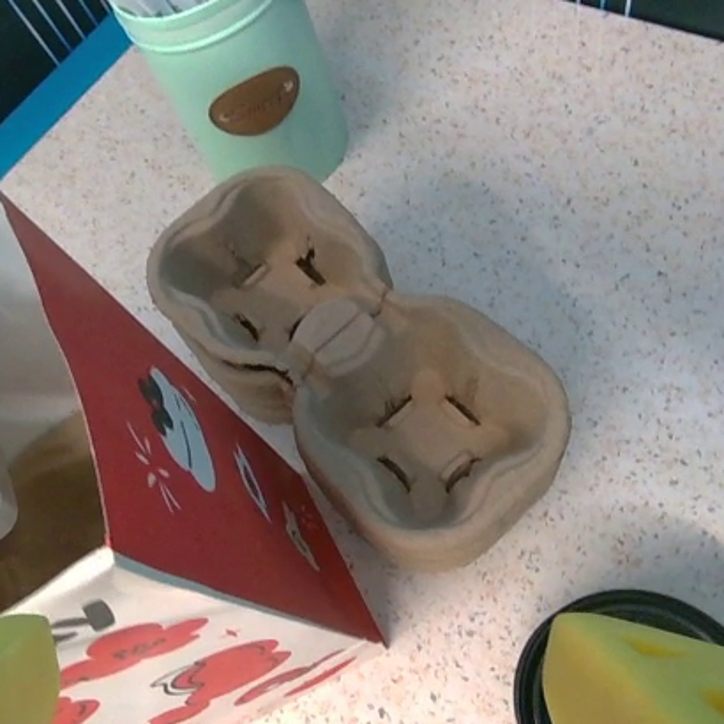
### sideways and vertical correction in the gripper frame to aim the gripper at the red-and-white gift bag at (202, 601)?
Left: 2.2 cm, then down: 4.5 cm

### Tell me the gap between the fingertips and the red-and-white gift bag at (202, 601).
Approx. 7.6 cm

